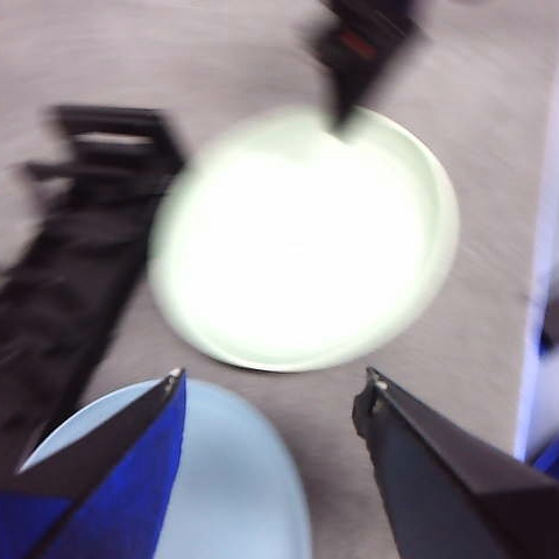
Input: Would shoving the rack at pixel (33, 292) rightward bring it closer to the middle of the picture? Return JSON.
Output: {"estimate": "yes"}
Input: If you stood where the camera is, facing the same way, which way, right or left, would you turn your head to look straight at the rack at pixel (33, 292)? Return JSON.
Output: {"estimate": "left"}
